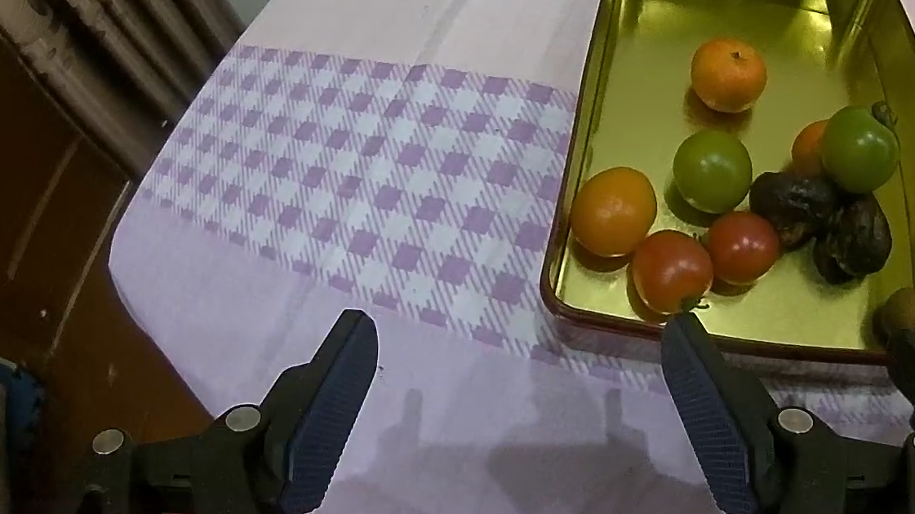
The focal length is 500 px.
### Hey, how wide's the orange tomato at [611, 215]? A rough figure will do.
4cm

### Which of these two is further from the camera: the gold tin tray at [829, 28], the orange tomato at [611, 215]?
the gold tin tray

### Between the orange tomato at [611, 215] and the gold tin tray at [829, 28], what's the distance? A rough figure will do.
21cm

